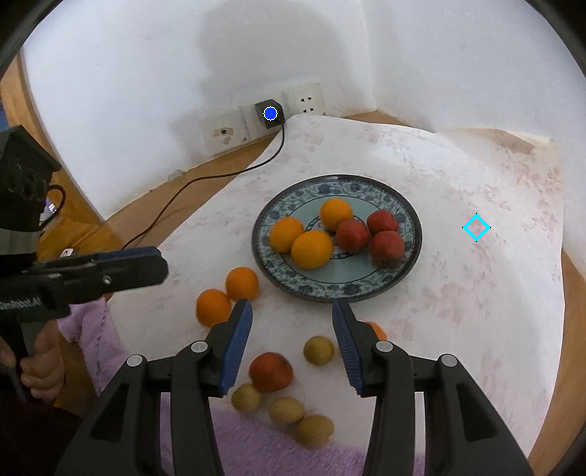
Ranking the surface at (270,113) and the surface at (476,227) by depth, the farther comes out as the surface at (270,113).
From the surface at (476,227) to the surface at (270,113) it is 0.371 m.
